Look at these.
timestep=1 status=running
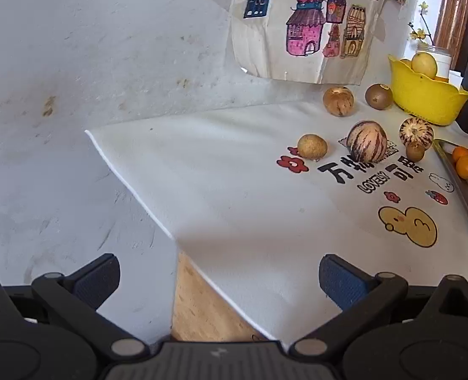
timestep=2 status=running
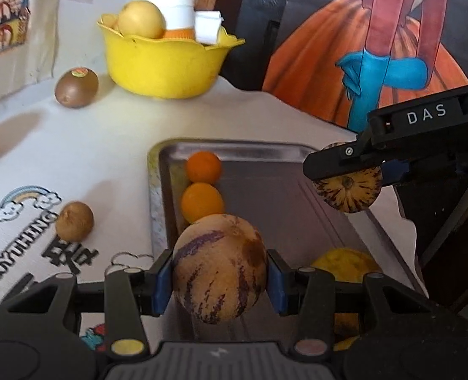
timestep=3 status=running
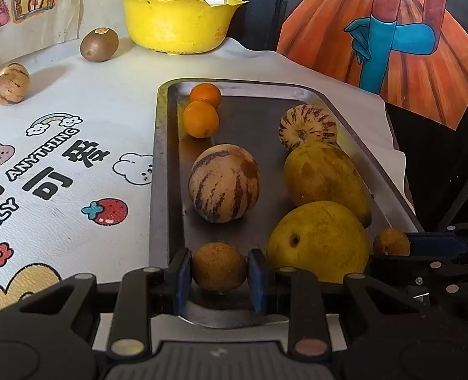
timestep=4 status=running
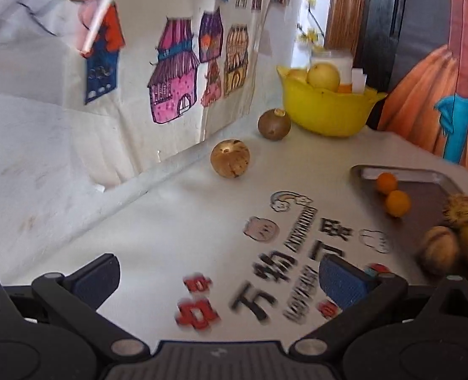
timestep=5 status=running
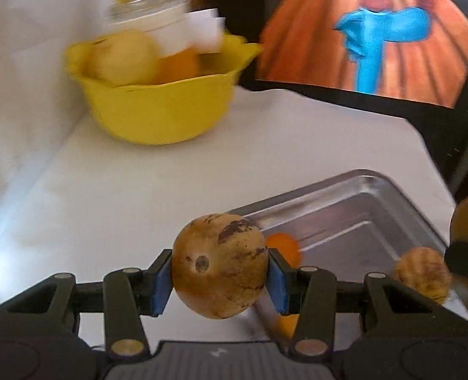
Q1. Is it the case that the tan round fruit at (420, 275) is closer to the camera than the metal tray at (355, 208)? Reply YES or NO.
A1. YES

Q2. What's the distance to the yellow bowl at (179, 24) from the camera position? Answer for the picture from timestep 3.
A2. 39.9 cm

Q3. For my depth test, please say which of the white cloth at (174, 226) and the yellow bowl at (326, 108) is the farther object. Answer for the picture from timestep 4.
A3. the yellow bowl

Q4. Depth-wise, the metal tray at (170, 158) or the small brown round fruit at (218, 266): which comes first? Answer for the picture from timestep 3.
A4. the small brown round fruit

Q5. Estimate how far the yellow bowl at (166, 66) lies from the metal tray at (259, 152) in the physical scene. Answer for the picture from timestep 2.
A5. 16.1 cm

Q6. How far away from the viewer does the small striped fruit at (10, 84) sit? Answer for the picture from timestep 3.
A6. 25.1 cm

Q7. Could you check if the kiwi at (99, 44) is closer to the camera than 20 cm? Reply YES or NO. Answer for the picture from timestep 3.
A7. NO

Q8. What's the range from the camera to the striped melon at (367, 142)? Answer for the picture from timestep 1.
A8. 31.3 cm

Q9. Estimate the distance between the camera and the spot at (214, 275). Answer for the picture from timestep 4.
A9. 25.2 cm

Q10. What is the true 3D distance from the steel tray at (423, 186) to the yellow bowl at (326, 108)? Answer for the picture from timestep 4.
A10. 21.2 cm

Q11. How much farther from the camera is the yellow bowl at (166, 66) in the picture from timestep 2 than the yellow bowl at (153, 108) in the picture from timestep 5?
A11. 10.0 cm

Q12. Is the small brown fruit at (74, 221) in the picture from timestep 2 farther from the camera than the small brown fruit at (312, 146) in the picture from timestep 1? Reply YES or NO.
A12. NO

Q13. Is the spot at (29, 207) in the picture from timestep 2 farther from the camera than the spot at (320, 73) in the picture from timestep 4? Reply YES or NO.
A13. NO

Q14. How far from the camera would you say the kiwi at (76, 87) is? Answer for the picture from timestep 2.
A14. 33.1 cm

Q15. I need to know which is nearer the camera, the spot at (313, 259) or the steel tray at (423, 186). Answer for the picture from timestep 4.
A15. the spot at (313, 259)

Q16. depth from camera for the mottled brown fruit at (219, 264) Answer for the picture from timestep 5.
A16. 12.8 cm

